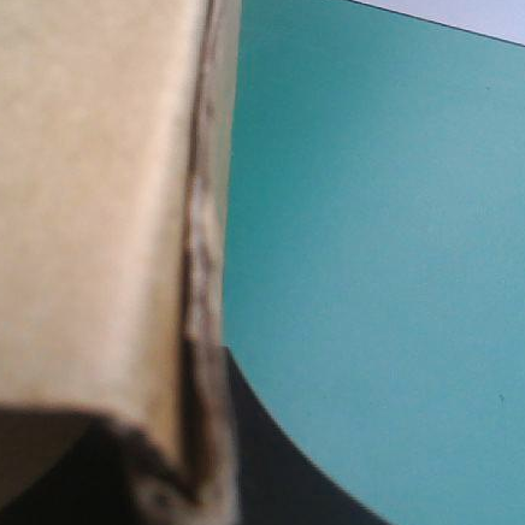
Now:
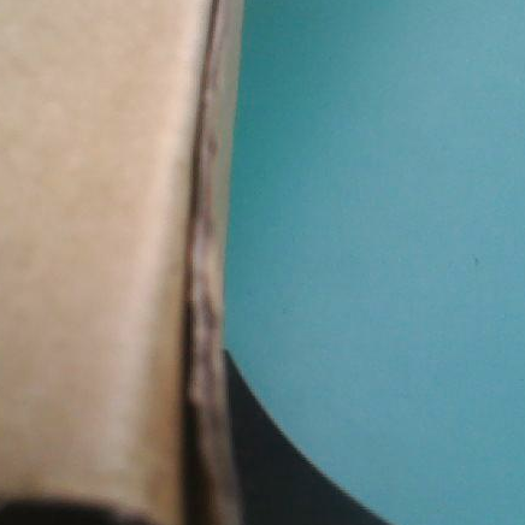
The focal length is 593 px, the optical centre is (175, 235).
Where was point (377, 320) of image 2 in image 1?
[393, 427]
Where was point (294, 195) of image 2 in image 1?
[301, 276]
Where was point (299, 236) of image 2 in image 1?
[306, 323]
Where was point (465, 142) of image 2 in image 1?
[486, 230]
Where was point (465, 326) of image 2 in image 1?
[491, 440]
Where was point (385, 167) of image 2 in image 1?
[401, 252]
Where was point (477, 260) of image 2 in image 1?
[503, 363]
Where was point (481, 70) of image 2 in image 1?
[501, 154]
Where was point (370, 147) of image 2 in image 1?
[384, 229]
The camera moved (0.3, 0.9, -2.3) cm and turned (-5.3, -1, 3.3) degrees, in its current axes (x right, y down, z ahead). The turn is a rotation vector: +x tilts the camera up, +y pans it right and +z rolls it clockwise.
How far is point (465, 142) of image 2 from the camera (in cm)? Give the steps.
Match in image 1: (486, 230)
Lens distortion: small
With the camera's turn undone = (486, 230) rotated by (5.3, 1, -3.3) degrees = (499, 156)
Disparity in x = 499 - 465 = 34 px
Pixels from centre = 499 - 175 = 324 px
Depth = (focal length * move right - pixels from centre * move ahead) / disparity = (593 * 0.3 - 324 * (-2.3)) / 34 = (177.9 - (-745.2)) / 34 = 923.1 / 34 = 27.2 cm
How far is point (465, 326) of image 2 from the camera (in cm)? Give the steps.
Match in image 1: (491, 440)
Lens distortion: small
With the camera's turn undone = (491, 440) rotated by (5.3, 1, -3.3) degrees = (506, 364)
Disparity in x = 506 - 465 = 41 px
Pixels from centre = 506 - 175 = 331 px
Depth = (focal length * move right - pixels from centre * move ahead) / disparity = (593 * 0.3 - 331 * (-2.3)) / 41 = (177.9 - (-761.3)) / 41 = 939.2 / 41 = 22.9 cm
